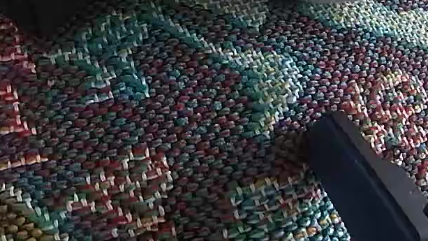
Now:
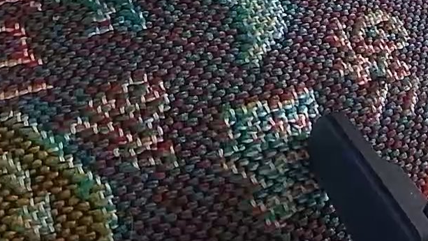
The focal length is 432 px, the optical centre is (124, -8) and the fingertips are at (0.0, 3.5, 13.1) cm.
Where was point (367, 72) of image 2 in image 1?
[382, 141]
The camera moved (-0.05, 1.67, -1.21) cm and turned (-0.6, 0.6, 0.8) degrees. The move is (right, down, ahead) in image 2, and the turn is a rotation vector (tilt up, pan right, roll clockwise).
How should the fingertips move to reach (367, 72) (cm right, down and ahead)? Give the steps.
Same point in image 1: (382, 141)
Lens distortion: too large to triangulate
Estimated depth ≈ 11.9 cm
Right of the camera ≈ 7.7 cm
Down from the camera ≈ 2.5 cm
From the fingertips = (right, down, depth) − fingertips = (7.7, 2.5, 11.9) − (0.0, 3.5, 13.1) = (7.7, -1.0, -1.2) cm
If I closed now, would that point be between the fingertips? no
